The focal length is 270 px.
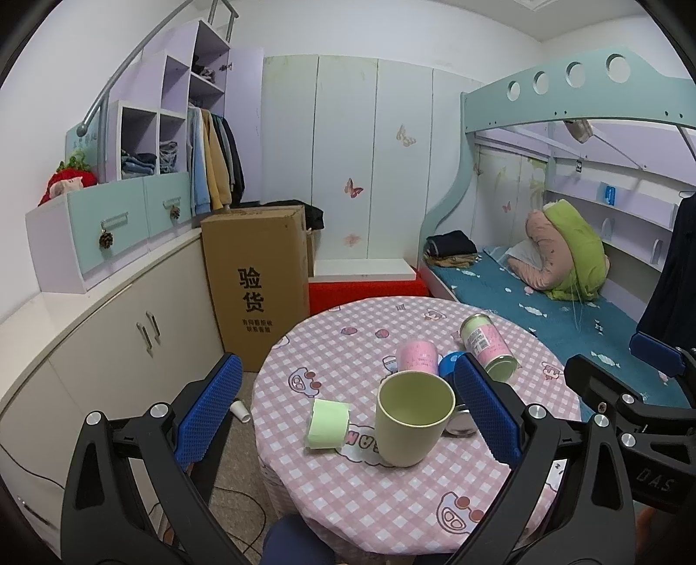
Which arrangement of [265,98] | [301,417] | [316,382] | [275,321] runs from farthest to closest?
[265,98] → [275,321] → [316,382] → [301,417]

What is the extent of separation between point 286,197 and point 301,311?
0.86 m

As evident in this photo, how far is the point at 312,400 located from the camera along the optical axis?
363mm

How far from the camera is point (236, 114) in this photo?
4.479 ft

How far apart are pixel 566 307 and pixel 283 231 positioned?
156.2 centimetres

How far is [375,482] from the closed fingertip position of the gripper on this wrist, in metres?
0.23

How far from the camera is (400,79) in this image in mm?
1424

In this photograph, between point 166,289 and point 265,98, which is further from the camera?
point 265,98

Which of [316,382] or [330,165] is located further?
[330,165]

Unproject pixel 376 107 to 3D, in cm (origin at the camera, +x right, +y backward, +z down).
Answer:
(18.7, -150.5, -114.5)

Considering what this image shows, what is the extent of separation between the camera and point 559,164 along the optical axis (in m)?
1.56

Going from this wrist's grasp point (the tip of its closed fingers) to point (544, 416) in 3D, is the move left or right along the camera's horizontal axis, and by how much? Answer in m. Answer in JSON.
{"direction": "right", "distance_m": 0.063}

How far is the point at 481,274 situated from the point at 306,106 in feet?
5.18

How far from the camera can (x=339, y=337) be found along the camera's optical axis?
0.51m

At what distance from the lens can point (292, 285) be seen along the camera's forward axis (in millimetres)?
1176

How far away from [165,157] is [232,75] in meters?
0.85

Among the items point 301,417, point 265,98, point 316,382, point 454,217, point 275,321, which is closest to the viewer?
point 301,417

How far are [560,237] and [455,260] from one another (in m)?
0.73

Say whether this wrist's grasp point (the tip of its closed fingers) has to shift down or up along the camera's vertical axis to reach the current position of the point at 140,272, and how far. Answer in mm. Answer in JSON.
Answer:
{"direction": "up", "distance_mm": 56}

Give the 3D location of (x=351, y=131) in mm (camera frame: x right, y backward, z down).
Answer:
(22, -1566, -971)

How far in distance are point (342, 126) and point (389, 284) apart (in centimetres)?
107.3

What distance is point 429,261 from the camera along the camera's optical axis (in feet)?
5.67

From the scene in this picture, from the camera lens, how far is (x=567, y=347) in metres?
0.83

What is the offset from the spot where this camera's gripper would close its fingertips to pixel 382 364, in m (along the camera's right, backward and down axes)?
(0.060, -0.309, 0.112)

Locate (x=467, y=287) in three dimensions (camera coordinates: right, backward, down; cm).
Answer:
(66.8, -138.6, 4.9)

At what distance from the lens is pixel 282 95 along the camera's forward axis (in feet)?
4.66

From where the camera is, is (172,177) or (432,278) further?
(432,278)
